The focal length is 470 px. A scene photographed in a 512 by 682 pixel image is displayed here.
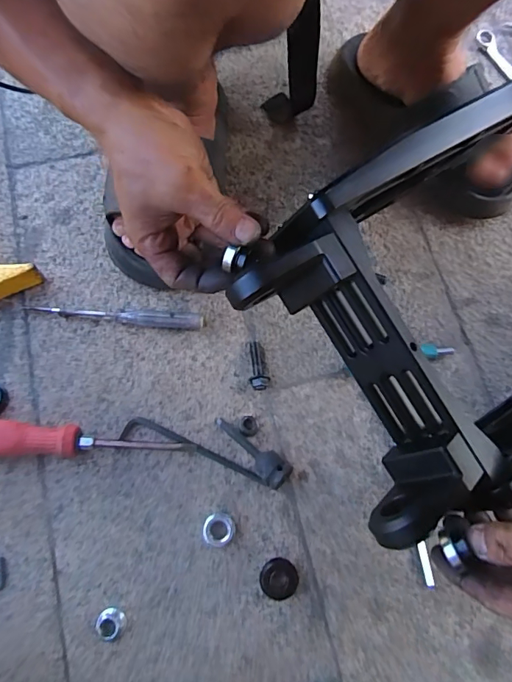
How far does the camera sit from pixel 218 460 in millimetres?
406

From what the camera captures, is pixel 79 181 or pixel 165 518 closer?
pixel 165 518

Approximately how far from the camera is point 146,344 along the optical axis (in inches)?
17.35

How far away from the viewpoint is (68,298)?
0.454 metres

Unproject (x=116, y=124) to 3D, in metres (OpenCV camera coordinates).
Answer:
(-0.086, -0.134, 0.292)

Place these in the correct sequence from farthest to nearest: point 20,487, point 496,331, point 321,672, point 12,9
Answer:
1. point 496,331
2. point 20,487
3. point 321,672
4. point 12,9

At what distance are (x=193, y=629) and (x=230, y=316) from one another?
0.867ft

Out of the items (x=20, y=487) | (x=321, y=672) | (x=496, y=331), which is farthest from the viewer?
(x=496, y=331)

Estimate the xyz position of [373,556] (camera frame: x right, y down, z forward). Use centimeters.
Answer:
(9.7, 17.9, 39.0)

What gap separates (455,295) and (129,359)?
323 mm

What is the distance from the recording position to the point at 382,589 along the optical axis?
0.382 meters

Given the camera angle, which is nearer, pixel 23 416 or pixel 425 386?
pixel 425 386

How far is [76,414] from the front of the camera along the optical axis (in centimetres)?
42.0

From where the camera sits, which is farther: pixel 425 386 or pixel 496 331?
pixel 496 331

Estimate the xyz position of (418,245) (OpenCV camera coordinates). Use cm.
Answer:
(16.7, -9.8, 48.4)

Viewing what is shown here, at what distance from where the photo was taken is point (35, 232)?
474mm

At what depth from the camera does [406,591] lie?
385 mm

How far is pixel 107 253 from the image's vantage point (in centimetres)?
46.8

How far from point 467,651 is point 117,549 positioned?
290 mm

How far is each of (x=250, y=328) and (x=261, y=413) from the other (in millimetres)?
82

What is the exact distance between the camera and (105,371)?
0.432m

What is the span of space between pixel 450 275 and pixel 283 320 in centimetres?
17.5

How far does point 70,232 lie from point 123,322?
0.116 meters
